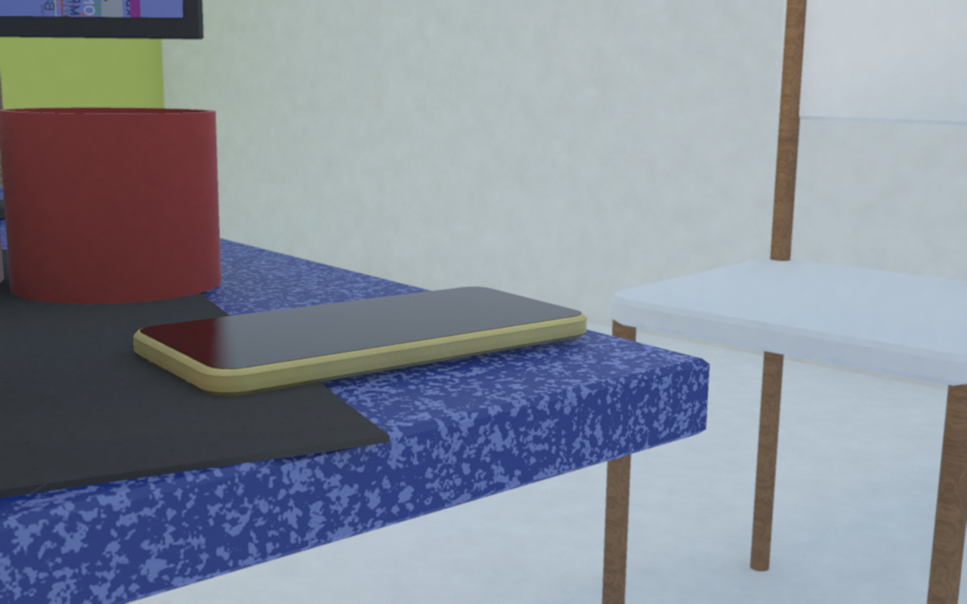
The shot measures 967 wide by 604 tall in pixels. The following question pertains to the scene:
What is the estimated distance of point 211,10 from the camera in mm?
4275

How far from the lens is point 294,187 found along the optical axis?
409.7 cm

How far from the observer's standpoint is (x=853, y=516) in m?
1.85

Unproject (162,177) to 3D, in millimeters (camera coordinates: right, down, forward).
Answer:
(-133, -51, 464)

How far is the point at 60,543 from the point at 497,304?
21.2cm

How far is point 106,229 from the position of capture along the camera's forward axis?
45.7 cm

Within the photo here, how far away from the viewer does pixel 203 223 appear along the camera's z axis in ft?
1.59

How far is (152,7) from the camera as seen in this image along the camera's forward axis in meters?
0.64

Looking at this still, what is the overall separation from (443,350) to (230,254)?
10.50 inches

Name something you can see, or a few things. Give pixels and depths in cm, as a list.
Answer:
- phone [350,337]: 37.3 cm

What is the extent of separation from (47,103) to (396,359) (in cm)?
422.7

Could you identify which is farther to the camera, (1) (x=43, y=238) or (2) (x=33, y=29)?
(2) (x=33, y=29)

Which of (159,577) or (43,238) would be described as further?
(43,238)

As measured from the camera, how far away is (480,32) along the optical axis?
11.189 feet

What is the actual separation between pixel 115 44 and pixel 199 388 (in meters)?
4.38

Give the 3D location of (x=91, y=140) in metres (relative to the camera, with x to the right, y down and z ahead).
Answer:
(-0.157, -0.065, 0.449)

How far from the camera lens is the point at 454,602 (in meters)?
1.53

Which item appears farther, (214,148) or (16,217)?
(214,148)
